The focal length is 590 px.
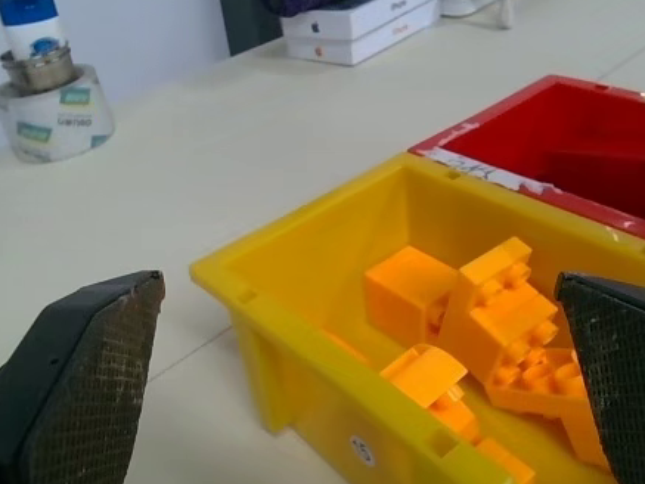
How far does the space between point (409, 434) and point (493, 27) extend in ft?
2.09

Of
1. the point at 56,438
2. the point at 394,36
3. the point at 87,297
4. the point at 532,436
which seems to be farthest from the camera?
the point at 394,36

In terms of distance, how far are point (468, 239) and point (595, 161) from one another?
90 mm

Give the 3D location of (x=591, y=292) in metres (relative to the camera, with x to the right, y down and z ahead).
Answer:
(0.042, 0.008, 0.092)

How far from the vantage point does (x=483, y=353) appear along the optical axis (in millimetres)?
231

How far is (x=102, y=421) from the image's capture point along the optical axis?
2.89 inches

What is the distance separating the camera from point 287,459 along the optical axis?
0.23m

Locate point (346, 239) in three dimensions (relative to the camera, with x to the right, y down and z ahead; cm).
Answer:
(1.1, -0.1, 27.2)

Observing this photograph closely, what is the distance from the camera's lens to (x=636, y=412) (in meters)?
0.08

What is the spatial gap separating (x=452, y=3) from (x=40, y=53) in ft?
1.58

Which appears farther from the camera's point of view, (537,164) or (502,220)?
(537,164)

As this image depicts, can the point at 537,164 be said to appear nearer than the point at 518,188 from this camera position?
No

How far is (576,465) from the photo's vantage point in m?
0.22

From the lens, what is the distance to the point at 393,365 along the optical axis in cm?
19.9

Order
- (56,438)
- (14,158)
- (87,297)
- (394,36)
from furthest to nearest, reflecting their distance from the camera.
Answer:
(394,36)
(14,158)
(87,297)
(56,438)

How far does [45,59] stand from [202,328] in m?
0.33

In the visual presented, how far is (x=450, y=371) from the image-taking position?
0.629ft

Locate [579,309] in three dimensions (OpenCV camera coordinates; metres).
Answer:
(0.042, 0.011, 0.096)

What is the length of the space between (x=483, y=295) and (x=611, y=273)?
0.04 m

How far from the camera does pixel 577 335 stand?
97 millimetres

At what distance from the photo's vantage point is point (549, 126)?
0.34m

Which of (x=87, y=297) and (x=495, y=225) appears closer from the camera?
(x=87, y=297)

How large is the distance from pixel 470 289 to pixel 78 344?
0.572 ft
